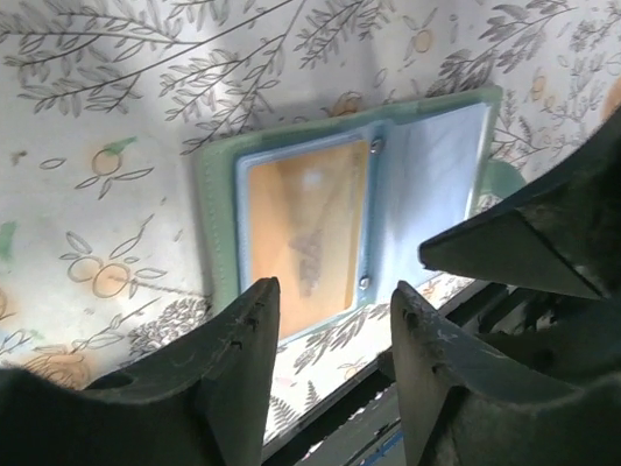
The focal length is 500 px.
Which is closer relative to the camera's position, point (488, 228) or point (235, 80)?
point (235, 80)

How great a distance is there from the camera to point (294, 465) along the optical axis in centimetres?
29.2

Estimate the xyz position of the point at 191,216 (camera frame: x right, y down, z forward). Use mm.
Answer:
(-41, -6, 179)

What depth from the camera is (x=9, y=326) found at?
159mm

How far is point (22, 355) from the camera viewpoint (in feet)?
0.544

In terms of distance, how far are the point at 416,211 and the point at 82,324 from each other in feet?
0.490

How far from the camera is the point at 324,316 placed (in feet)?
0.773

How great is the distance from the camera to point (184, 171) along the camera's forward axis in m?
0.169

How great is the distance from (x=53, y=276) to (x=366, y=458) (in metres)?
0.257

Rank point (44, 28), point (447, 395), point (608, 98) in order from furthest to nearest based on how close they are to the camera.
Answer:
1. point (608, 98)
2. point (44, 28)
3. point (447, 395)

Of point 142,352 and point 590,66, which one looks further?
point 590,66

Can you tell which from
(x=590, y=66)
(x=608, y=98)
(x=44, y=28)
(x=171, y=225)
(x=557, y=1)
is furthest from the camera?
(x=608, y=98)

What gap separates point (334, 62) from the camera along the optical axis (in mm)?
184

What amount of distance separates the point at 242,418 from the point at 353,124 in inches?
5.12

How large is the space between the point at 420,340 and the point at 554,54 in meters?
0.230

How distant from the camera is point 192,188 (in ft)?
0.571

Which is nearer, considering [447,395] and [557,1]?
[447,395]

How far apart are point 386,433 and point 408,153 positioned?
0.702 ft

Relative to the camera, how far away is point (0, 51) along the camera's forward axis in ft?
0.415

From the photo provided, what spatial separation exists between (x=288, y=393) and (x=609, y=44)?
0.907ft

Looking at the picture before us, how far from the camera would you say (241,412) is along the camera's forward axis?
0.305 ft

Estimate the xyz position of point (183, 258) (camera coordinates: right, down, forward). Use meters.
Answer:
(-0.046, 0.009, 0.184)

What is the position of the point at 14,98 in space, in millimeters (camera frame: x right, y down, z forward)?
(-76, -35, 132)
